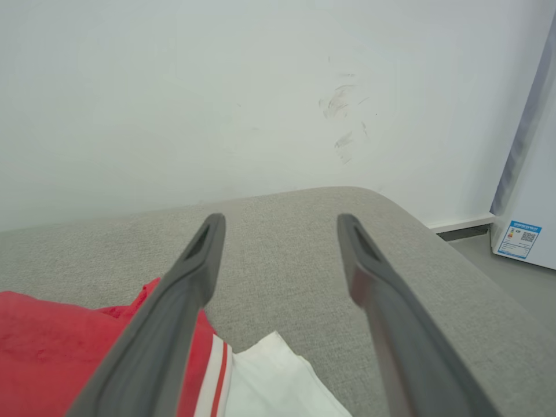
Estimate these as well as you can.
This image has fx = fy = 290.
### is there a white wall here
yes

### Give me the range from the camera to the spot at [523, 29]. In m, please. Tell me briefly.
Approximately 0.609 m.

